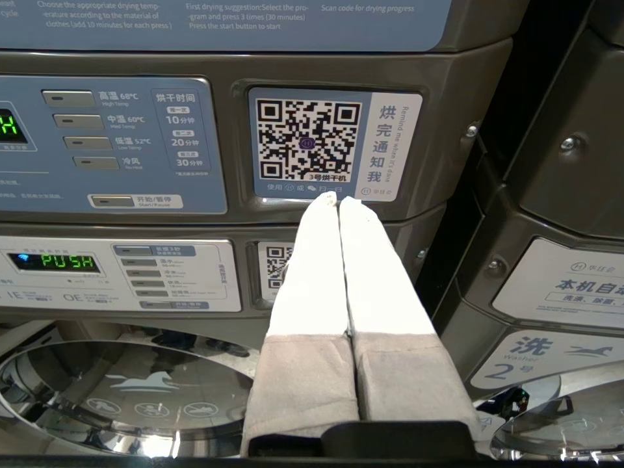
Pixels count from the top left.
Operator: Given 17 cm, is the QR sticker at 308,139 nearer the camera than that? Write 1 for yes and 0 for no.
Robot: 0
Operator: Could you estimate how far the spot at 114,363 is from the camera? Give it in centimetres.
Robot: 54.5 cm
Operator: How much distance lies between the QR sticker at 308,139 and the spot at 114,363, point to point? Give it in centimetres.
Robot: 44.2 cm
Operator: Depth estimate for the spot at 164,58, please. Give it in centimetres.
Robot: 21.6 cm
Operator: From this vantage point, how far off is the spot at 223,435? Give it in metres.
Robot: 0.728 m
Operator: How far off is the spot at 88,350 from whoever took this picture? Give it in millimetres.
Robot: 519 mm
